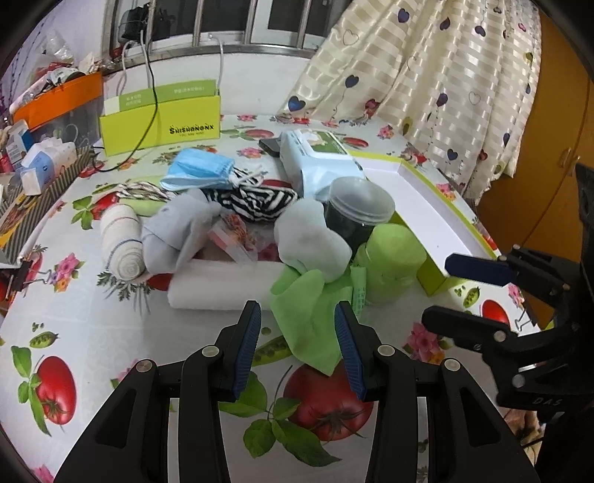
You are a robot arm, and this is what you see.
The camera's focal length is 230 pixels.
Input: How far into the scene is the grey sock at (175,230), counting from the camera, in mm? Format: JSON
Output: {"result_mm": 162}
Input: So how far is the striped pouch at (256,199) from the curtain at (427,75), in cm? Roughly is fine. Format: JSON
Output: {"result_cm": 70}
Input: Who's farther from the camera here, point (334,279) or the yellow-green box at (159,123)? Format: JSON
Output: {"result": "yellow-green box at (159,123)"}
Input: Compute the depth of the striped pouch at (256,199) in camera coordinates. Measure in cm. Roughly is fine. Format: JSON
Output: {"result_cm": 24}
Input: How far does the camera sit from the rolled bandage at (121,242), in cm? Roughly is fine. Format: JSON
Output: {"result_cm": 15}
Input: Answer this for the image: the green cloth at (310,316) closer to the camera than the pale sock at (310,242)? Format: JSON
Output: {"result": true}
